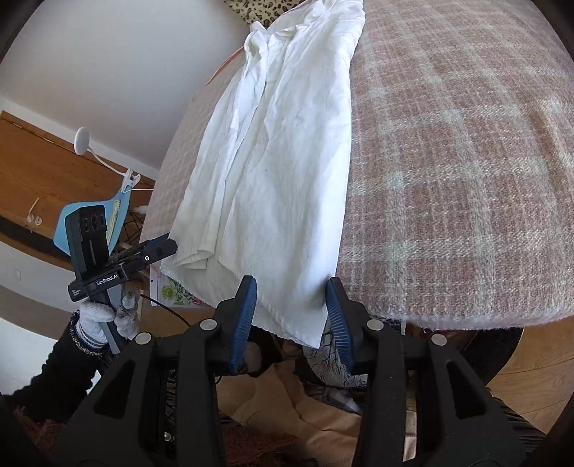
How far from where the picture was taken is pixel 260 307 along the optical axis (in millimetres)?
157

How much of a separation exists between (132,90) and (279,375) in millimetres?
1298

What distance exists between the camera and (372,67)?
14.7 centimetres

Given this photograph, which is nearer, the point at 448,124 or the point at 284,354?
the point at 448,124

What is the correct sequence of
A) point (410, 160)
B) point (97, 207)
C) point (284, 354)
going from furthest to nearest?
point (284, 354) → point (97, 207) → point (410, 160)

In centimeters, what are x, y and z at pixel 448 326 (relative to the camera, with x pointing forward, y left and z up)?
(9.3, -9.1, -5.3)

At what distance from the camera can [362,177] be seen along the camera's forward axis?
142mm

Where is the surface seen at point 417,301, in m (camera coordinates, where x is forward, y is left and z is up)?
(0.103, -0.071, -0.038)

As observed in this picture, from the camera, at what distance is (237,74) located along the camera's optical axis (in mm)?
336

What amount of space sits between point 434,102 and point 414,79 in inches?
1.26

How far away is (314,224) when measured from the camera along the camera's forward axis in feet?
0.43

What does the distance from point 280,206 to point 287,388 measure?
1.311 ft

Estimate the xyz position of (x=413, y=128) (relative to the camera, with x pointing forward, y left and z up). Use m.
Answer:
(0.117, -0.083, 0.068)

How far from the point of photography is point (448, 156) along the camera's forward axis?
0.324 ft

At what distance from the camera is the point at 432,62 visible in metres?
0.11

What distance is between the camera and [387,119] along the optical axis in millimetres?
131

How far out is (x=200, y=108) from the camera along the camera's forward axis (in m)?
0.47

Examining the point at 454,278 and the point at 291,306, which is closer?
the point at 454,278

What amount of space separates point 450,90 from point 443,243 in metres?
0.11

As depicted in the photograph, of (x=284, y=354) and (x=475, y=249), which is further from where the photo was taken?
(x=284, y=354)

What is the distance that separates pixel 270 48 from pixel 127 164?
1.71 m

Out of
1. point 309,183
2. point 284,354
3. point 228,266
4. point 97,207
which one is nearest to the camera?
point 309,183

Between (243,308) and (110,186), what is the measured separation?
178.2cm
